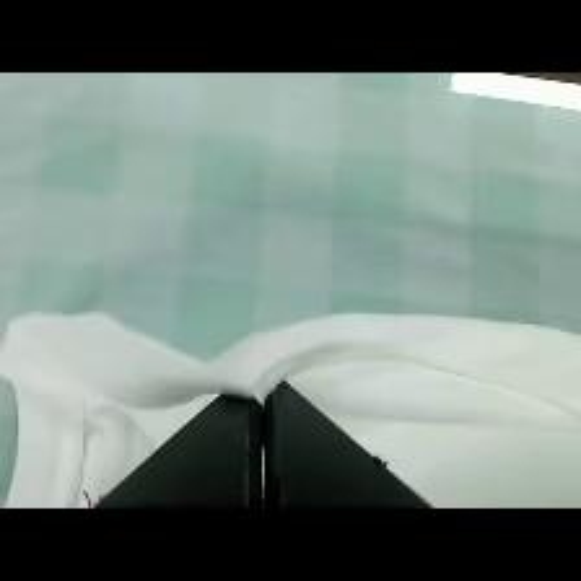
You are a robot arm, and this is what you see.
Q1. i need the depth for pixel (359, 268)
(in m) Digits only.
A1. 0.341

Q2. Range to pixel (89, 312)? (in m) Digits only.
A2. 0.321

Q3. Tell me the distance between the camera and pixel (53, 188). (in m) Digits only.
A3. 0.330

